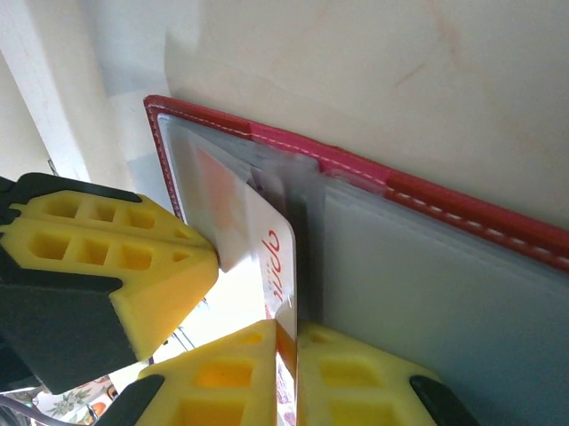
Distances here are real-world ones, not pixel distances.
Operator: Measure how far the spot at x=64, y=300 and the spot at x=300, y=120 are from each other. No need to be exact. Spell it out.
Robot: Eight centimetres.
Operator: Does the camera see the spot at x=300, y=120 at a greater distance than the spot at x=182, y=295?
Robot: No.
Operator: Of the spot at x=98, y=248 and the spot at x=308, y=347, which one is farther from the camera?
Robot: The spot at x=98, y=248.
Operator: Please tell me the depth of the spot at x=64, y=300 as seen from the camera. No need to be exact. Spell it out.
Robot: Nine centimetres.
